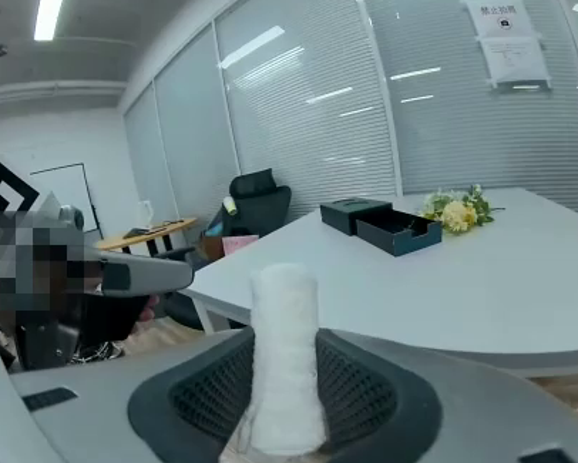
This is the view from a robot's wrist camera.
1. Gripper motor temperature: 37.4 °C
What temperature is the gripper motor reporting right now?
37.4 °C
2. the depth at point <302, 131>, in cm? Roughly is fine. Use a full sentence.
The depth of point <302, 131> is 127 cm.
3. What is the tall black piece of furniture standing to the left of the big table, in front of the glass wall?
An office chair
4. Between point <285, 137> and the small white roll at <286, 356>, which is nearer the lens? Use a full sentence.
Looking at the small white roll at <286, 356> and point <285, 137>, the camera sits closer to the small white roll at <286, 356>.
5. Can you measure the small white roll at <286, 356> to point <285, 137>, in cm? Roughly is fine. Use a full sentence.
Measured point to point, the small white roll at <286, 356> and point <285, 137> are 142 cm apart.
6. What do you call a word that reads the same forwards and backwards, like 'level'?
A palindrome
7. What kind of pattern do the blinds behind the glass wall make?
They make a pattern of thin, closely spaced horizontal lines.
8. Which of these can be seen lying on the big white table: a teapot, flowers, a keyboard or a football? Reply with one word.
Flowers
